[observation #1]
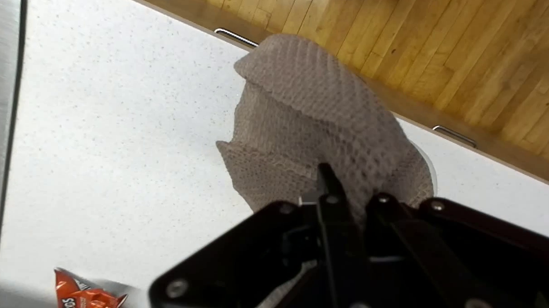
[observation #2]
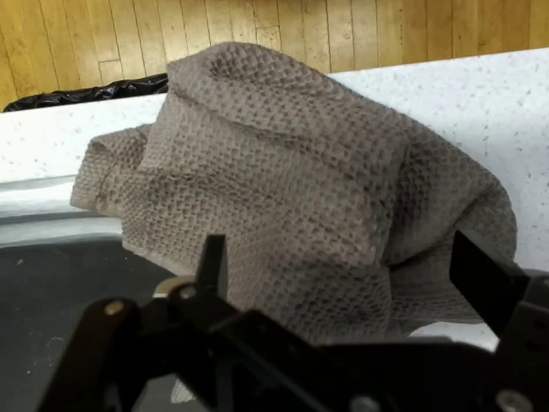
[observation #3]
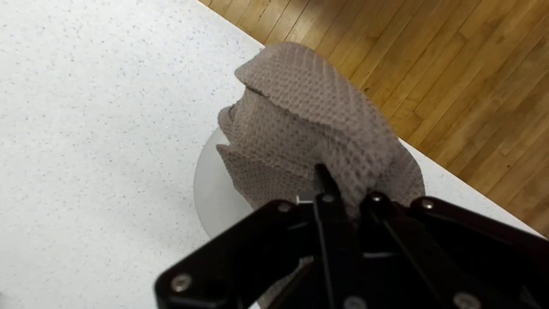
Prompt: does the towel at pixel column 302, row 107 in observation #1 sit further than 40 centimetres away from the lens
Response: No.

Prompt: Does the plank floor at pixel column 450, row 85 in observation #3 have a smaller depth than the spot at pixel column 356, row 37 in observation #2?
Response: No.

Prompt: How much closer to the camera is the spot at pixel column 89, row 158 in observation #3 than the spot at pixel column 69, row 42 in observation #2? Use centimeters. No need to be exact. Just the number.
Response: 66

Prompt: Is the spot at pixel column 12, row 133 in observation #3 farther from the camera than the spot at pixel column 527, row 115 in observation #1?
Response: No.

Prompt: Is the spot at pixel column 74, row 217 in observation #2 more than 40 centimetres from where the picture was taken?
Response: No.

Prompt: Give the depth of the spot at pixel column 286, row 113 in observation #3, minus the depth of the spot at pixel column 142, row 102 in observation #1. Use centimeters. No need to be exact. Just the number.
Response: -30

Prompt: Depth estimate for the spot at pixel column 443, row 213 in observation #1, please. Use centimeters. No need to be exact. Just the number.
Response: 12

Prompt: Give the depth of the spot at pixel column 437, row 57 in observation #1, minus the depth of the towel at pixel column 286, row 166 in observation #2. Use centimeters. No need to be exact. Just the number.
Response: 113

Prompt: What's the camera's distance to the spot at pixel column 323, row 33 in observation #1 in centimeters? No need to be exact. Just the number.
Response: 124

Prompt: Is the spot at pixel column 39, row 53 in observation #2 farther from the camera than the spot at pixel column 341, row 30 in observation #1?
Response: No.

